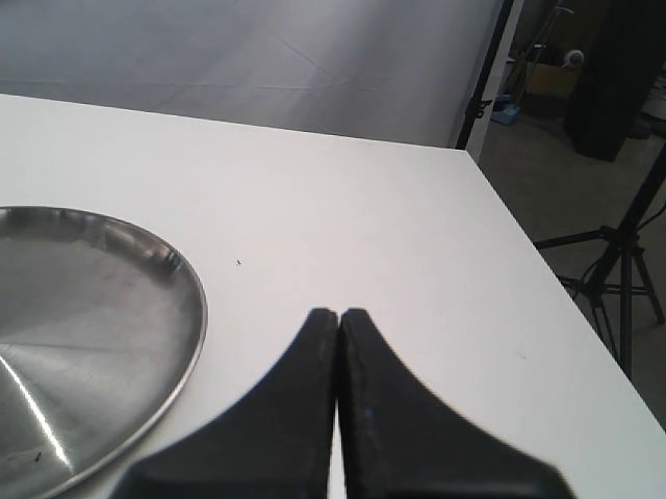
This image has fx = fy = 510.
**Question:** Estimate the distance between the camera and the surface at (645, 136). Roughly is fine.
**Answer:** 326 cm.

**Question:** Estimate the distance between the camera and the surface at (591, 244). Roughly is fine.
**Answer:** 199 cm.

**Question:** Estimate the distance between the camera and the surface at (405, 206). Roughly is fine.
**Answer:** 59 cm.

